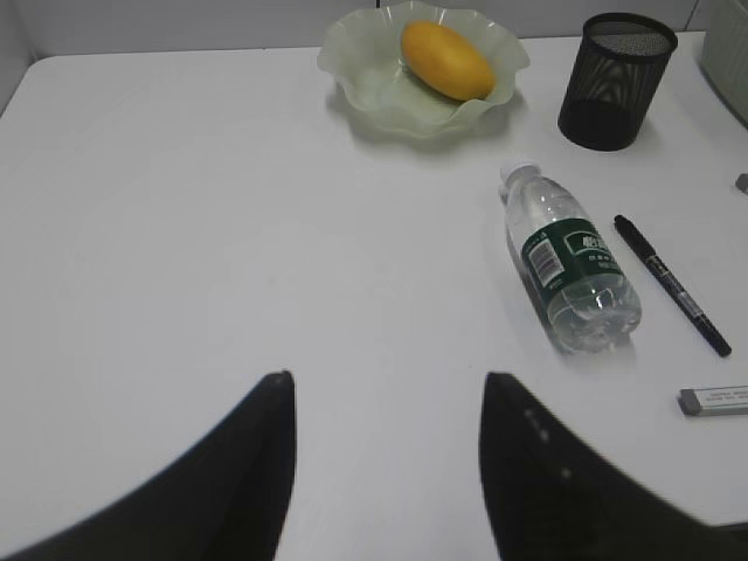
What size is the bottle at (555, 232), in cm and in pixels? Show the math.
Physical size: about 16.3 cm
Edge pixels: (521, 164), (611, 345)
Size in pixels = sqrt((611 - 521)^2 + (345 - 164)^2) = 202 px
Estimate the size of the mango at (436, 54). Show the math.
Physical size: about 11.4 cm
Edge pixels: (404, 33), (490, 90)
Size in pixels = sqrt((490 - 404)^2 + (90 - 33)^2) = 103 px
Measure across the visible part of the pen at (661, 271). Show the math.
Physical size: about 13.9 cm
Edge pixels: (616, 216), (728, 354)
Size in pixels = sqrt((728 - 616)^2 + (354 - 216)^2) = 178 px
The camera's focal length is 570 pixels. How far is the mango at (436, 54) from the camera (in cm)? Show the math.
Distance from the camera = focal length * physical size / size in pixels = 570 * 11.4 / 103 = 63.1 cm
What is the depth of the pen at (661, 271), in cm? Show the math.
Distance from the camera = focal length * physical size / size in pixels = 570 * 13.9 / 178 = 44.5 cm
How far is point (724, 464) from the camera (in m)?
0.362
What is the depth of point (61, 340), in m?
0.408
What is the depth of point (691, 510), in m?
0.343
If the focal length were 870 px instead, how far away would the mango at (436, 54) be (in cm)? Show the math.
Distance from the camera = focal length * physical size / size in pixels = 870 * 11.4 / 103 = 96.3 cm
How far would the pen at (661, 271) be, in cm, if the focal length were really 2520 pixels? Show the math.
Distance from the camera = focal length * physical size / size in pixels = 2520 * 13.9 / 178 = 196.8 cm
